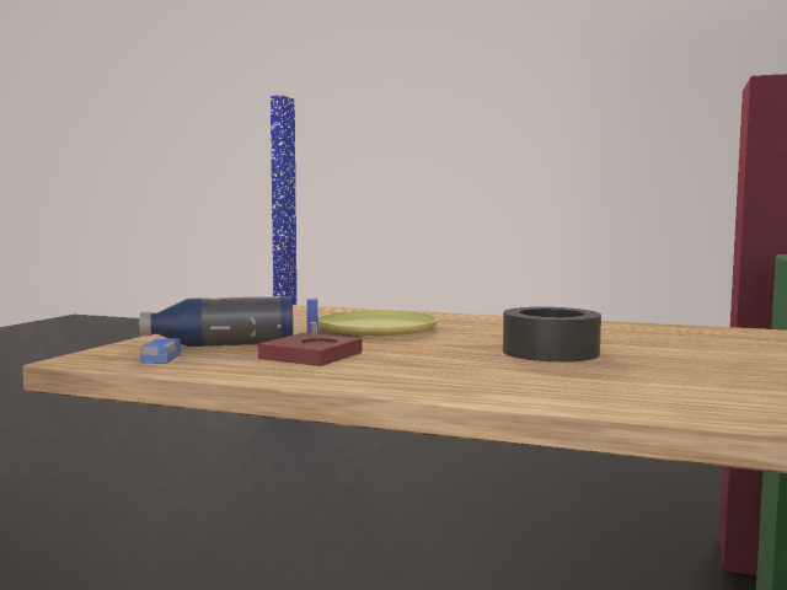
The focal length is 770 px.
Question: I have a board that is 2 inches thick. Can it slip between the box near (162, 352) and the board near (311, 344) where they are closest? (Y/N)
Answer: Y

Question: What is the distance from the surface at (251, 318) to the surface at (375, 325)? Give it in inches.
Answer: 9 inches

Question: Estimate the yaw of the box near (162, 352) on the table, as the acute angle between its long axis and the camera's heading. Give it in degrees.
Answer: 1 degree

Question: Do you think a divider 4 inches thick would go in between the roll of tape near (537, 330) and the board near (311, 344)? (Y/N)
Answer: Y

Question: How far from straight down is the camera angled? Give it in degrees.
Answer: 83 degrees

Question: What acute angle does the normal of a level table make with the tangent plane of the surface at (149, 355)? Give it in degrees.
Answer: 1 degree

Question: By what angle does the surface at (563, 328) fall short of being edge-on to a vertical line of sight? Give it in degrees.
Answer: 0 degrees

